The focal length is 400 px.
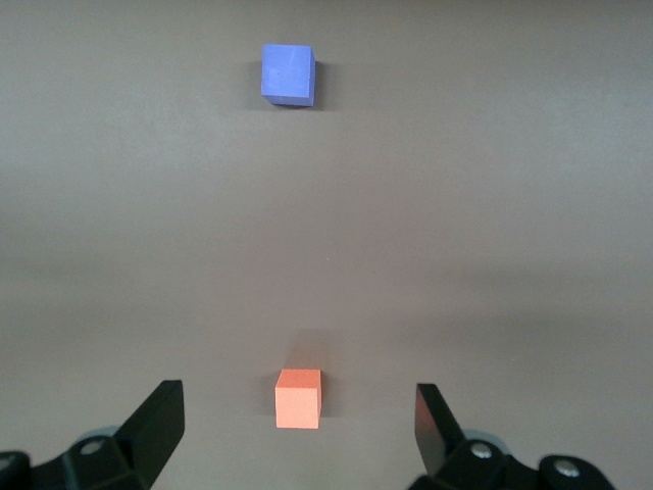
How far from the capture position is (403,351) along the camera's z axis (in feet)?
1.971

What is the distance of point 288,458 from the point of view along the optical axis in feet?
2.109

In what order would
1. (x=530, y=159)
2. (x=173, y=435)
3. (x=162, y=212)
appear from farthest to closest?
(x=162, y=212) → (x=530, y=159) → (x=173, y=435)

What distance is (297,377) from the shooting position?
0.594 meters

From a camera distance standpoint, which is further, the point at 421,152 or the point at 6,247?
the point at 6,247

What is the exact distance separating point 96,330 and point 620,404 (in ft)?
2.695

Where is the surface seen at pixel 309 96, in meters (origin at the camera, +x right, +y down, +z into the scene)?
(-0.025, -0.190, 0.498)

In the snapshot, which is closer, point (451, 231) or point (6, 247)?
point (451, 231)

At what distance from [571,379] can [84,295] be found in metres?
0.762

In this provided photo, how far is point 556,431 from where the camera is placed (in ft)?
2.003

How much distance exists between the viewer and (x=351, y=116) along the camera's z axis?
547mm

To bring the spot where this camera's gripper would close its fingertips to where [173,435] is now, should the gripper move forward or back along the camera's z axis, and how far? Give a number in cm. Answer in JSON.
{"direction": "back", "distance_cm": 2.2}

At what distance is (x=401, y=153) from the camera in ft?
1.809

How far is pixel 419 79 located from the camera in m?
0.534

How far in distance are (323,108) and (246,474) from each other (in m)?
0.594

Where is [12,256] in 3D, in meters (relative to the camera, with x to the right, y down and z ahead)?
(-0.489, 0.016, 0.605)

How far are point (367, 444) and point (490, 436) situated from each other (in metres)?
0.193

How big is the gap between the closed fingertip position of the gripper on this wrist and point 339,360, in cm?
46.1

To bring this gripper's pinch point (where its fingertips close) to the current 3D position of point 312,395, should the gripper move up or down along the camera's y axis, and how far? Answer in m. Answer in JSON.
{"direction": "down", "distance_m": 0.152}

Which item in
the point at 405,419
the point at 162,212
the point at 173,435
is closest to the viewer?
the point at 173,435

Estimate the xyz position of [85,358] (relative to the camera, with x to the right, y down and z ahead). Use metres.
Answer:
(-0.392, 0.180, 0.629)

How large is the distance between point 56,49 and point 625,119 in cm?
79.3

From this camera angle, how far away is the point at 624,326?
1.893 feet

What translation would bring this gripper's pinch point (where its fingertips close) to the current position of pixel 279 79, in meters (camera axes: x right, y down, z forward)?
(-0.051, -0.265, 0.319)

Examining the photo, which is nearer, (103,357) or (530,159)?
(530,159)

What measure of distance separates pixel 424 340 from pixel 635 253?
323mm

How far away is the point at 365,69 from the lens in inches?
21.07
